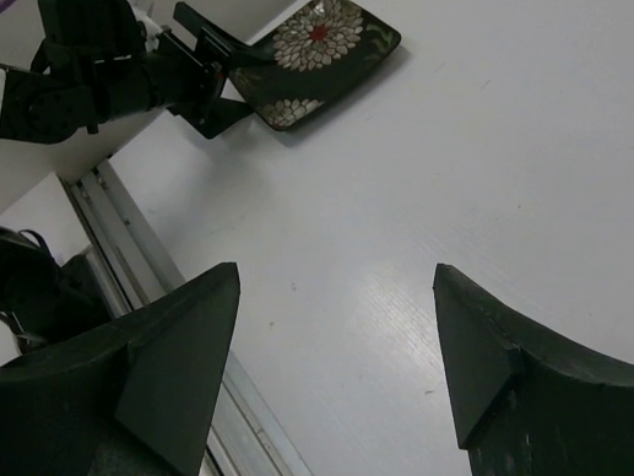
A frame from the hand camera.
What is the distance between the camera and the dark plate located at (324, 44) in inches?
24.7 inches
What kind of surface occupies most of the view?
Most of the view is occupied by a smooth, flat, pale grey or white surface with a few small marks.
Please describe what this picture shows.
The picture shows a black robotic gripper at the upper left beside a dark plate with a pale floral pattern on a light surface, with two dark gripper fingers in the foreground and metal rails along the left side.
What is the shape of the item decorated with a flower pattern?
It is roughly square or rectangular, with rounded corners.
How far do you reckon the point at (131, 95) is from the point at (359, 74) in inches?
9.9 inches
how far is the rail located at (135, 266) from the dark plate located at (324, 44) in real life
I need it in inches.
14.5 inches
